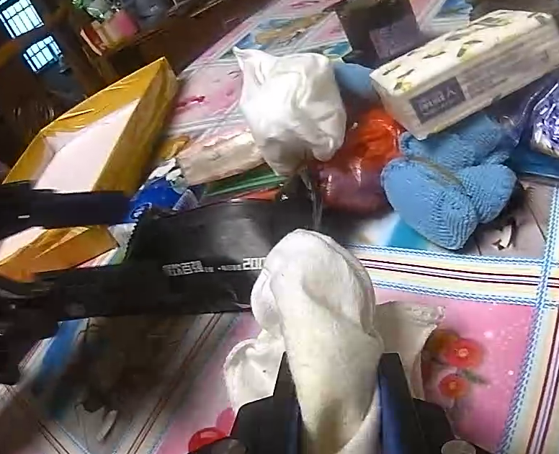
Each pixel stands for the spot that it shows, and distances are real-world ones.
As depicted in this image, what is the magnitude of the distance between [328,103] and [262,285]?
94mm

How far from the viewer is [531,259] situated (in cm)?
15.4

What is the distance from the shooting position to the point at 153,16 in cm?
171.2

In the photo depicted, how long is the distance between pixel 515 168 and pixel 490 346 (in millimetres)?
90

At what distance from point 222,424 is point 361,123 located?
0.149 meters

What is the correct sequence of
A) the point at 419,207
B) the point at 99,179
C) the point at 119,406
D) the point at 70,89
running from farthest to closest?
the point at 70,89 → the point at 99,179 → the point at 119,406 → the point at 419,207

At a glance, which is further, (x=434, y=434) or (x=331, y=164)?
(x=331, y=164)

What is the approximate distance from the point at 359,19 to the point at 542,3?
0.144 metres

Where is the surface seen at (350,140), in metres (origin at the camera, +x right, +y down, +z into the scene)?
(0.033, -0.041, 0.204)

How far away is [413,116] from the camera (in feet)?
0.508

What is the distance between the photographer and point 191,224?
209mm

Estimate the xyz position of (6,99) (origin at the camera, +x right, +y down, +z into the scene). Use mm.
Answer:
(-676, -314, 907)

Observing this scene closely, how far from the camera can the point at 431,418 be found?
86 mm

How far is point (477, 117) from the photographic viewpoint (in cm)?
15.7

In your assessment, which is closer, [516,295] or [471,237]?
[516,295]

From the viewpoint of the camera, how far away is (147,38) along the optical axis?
5.710ft

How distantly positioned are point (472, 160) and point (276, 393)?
117 millimetres

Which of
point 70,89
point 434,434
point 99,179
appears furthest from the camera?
point 70,89

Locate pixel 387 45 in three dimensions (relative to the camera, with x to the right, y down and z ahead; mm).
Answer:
(80, -140, 313)

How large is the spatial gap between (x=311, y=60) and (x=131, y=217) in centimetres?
15.9

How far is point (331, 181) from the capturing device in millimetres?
200

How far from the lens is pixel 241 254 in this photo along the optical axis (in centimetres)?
19.0

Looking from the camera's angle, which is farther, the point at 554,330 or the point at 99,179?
the point at 99,179
